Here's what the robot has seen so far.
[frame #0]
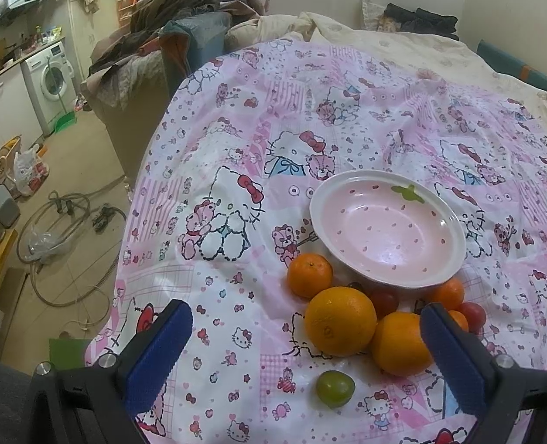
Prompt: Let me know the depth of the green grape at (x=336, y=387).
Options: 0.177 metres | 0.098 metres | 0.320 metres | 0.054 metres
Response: 0.177 metres

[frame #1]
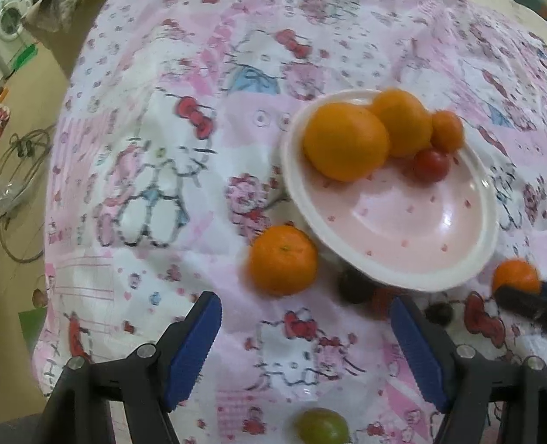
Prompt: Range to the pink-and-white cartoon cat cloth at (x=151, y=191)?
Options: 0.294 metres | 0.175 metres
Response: 0.175 metres

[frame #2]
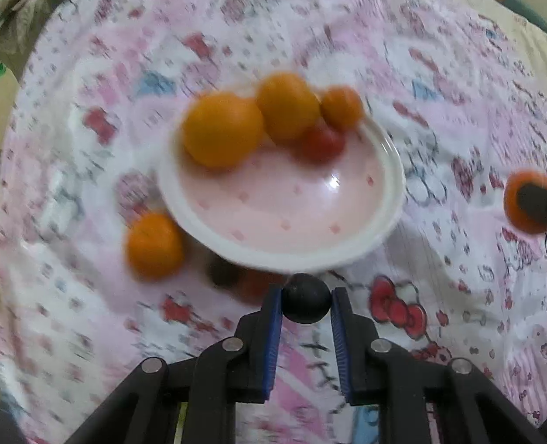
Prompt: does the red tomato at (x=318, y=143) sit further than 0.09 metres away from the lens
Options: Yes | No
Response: Yes

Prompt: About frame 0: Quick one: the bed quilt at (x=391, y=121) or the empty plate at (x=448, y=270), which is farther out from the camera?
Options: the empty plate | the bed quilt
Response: the bed quilt

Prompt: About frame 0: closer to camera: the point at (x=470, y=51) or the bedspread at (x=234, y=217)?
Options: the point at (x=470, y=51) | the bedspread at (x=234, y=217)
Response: the bedspread at (x=234, y=217)

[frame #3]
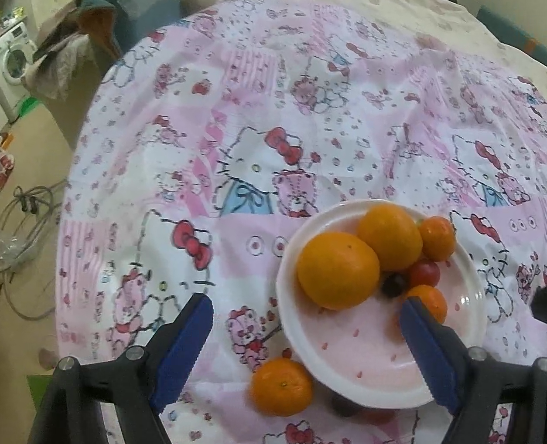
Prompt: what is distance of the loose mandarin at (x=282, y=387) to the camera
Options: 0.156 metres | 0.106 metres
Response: 0.156 metres

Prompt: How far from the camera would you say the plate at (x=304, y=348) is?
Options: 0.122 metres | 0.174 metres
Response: 0.174 metres

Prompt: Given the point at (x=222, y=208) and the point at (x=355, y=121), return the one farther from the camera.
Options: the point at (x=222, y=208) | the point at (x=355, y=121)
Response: the point at (x=355, y=121)

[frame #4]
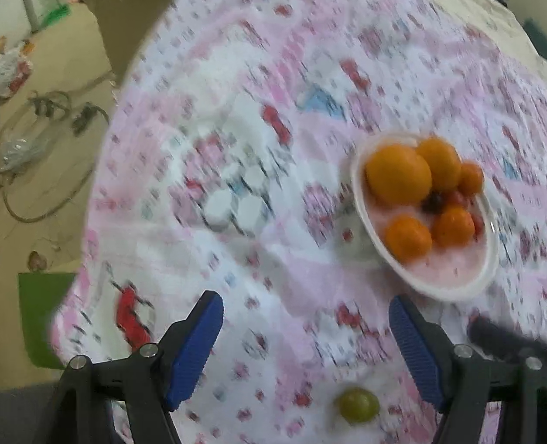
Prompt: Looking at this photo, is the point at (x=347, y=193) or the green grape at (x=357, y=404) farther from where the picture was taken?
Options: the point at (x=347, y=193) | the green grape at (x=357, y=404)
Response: the point at (x=347, y=193)

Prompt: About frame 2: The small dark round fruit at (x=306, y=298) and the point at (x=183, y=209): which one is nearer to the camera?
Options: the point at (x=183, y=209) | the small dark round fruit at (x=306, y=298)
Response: the small dark round fruit at (x=306, y=298)

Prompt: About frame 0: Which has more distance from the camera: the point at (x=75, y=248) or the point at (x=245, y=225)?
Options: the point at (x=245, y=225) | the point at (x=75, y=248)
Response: the point at (x=75, y=248)

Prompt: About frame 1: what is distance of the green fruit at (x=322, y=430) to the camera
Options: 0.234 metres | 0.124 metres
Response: 0.124 metres

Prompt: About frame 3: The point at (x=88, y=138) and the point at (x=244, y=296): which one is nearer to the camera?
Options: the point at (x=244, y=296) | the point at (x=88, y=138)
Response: the point at (x=244, y=296)

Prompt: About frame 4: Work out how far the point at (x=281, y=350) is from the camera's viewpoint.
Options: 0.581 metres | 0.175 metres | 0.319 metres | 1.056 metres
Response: 0.175 metres

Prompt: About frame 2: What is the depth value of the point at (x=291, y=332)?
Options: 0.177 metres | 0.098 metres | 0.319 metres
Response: 0.177 metres

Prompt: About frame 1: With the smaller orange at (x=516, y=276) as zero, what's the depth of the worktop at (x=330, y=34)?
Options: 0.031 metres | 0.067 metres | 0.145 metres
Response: 0.145 metres

